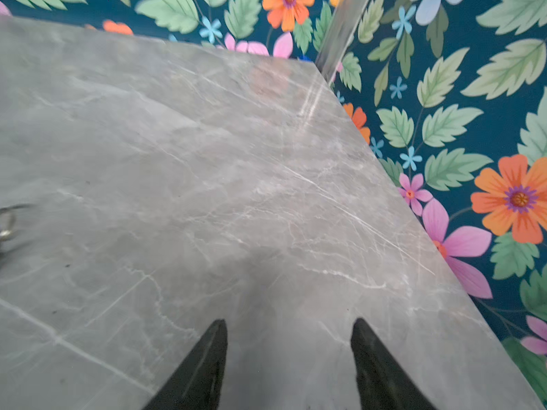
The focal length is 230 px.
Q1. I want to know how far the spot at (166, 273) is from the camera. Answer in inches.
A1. About 6.6 inches

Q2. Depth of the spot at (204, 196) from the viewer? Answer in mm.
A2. About 208 millimetres

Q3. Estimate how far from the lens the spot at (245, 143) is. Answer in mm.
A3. About 257 millimetres

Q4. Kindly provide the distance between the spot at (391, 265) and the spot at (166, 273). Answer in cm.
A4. About 19.6 centimetres

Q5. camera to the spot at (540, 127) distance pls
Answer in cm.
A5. About 20.9 centimetres

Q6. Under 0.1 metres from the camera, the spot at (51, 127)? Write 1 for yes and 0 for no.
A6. 0

